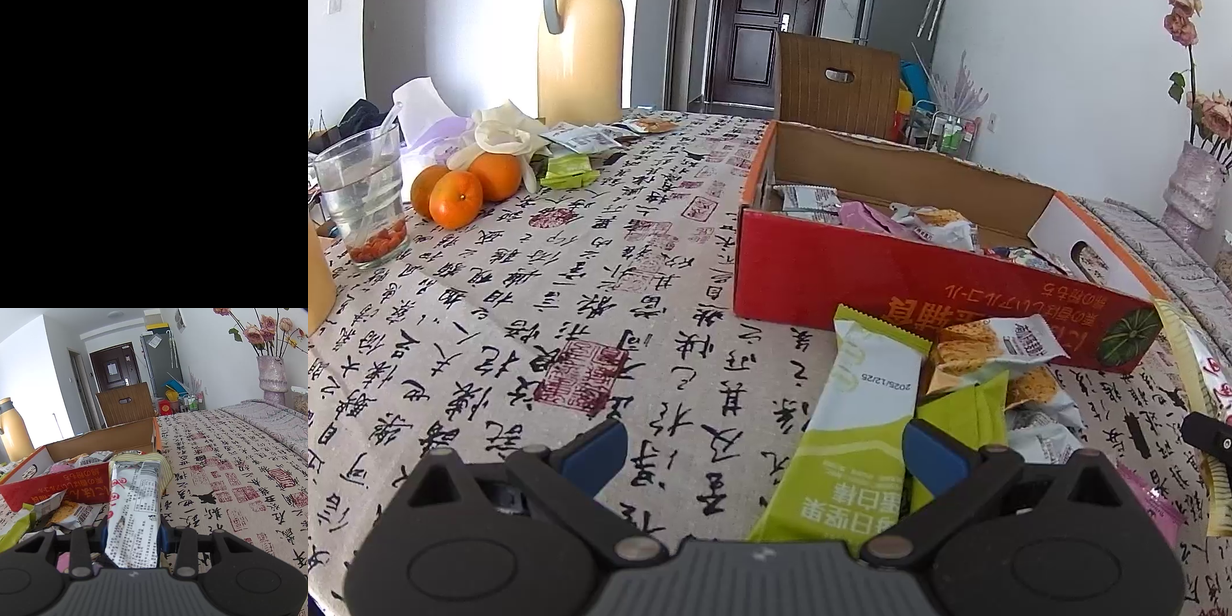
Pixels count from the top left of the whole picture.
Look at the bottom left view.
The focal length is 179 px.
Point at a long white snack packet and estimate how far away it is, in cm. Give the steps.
Location: (134, 508)
Edges: (109, 513), (159, 515)
Size in pixels = √((159 - 109)² + (515 - 513)²) = 50 px
Physical size ≈ 3.4 cm
Depth = focal length · physical size / size in pixels = 179 · 3.4 / 50 = 12.2 cm
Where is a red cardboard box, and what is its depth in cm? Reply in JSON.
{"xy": [56, 488], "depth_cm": 26.8}
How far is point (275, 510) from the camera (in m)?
0.170
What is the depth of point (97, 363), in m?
4.037
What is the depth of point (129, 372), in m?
4.167
